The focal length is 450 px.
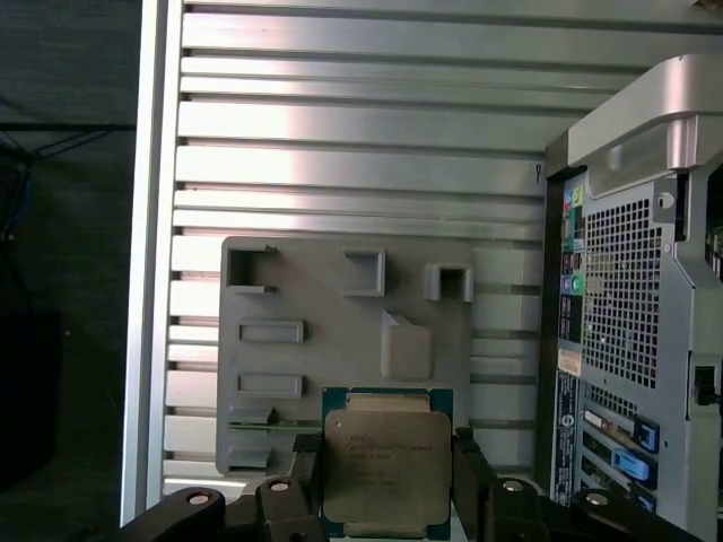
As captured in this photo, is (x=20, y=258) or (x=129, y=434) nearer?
(x=129, y=434)

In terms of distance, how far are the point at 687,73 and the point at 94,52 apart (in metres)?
1.502

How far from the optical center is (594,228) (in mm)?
324

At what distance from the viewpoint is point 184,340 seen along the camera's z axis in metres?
0.399

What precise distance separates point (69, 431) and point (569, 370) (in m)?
1.362

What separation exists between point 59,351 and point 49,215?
38.6 centimetres

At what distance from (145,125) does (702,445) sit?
18.02 inches

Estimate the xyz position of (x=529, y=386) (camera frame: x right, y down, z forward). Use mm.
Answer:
(150, 98, 395)

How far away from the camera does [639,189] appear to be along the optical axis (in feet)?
0.892

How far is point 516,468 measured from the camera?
39.4cm

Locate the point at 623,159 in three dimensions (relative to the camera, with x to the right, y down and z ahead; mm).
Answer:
(175, -77, 295)

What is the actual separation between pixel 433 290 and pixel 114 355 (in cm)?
117.5

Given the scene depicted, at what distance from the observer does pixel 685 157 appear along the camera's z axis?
231mm

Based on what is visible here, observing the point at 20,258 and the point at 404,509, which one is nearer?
the point at 404,509

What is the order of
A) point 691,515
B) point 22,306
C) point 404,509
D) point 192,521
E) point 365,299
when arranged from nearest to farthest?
point 192,521 → point 404,509 → point 691,515 → point 365,299 → point 22,306

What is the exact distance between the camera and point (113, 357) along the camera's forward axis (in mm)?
1240

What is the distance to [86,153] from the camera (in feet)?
4.124

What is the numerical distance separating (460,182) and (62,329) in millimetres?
1270

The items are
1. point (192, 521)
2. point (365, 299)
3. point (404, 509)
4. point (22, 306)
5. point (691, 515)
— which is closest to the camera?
point (192, 521)

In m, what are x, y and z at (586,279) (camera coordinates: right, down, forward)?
(0.170, 0.003, 0.333)

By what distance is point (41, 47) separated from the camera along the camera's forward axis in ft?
4.189

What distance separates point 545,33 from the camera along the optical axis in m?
0.396
